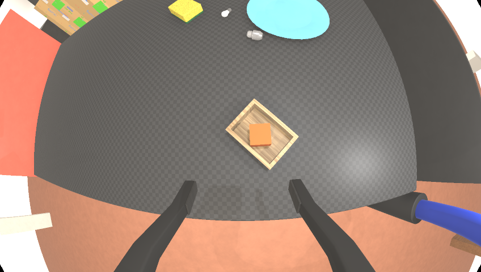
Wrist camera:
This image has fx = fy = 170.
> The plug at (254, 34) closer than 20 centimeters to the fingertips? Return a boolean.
false
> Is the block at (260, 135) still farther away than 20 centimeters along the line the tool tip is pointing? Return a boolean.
false
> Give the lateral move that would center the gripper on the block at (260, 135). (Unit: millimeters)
32 millimeters to the right
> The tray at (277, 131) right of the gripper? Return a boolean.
true
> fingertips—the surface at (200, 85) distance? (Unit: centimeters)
about 30.4 centimeters
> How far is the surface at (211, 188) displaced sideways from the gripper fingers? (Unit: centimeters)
6.2 centimeters to the left
